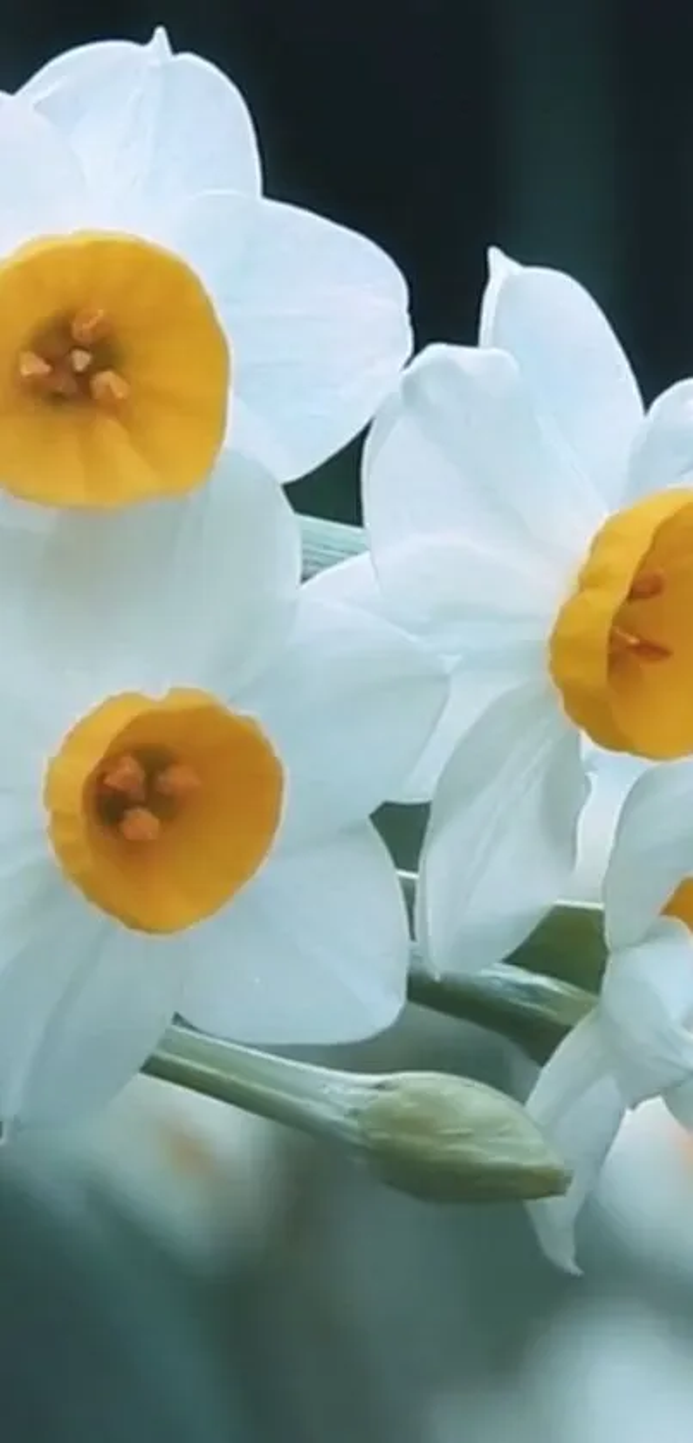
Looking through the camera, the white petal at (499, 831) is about 17.9 cm away.
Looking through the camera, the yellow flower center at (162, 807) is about 17.7 cm away.
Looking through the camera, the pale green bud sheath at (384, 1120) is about 18.2 cm away.
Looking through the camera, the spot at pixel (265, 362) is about 17.4 cm away.
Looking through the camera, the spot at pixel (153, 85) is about 17.7 cm away.
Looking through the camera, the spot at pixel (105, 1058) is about 17.5 cm away.
